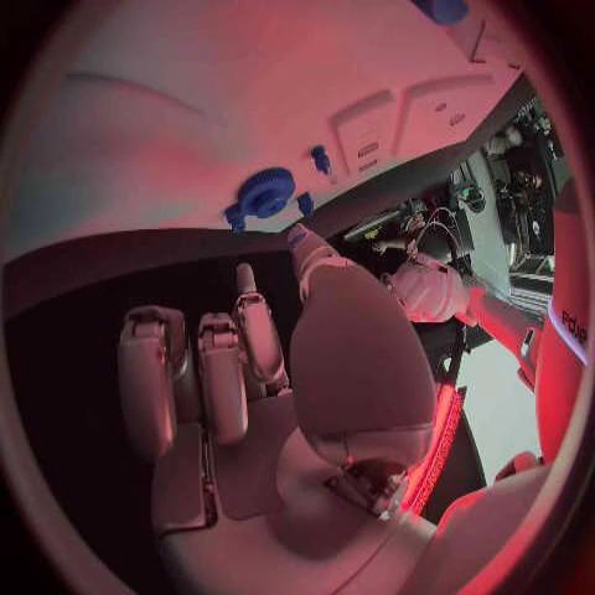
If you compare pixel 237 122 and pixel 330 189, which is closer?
pixel 237 122

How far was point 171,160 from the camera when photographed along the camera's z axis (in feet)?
0.242

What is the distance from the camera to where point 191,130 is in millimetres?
64

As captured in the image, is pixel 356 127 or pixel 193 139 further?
pixel 356 127

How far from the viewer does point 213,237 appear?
227mm

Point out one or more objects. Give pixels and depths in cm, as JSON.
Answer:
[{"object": "gear", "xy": [264, 195], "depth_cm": 14.9}]

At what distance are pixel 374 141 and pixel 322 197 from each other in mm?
127

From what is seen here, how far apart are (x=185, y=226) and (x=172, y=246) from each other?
50mm

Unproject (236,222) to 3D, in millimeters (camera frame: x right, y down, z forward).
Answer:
(-63, -66, 169)

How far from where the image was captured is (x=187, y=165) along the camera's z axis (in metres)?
0.086

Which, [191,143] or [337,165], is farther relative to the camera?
[337,165]

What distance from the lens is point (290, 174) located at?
150 mm

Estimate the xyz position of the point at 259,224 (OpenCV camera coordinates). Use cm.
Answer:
(-5.5, -9.4, 25.7)

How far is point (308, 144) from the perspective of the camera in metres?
0.120

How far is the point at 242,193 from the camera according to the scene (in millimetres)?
143

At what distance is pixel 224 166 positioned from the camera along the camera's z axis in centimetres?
10.6

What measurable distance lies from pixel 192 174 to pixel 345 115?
4.67 inches

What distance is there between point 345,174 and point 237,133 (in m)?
0.159
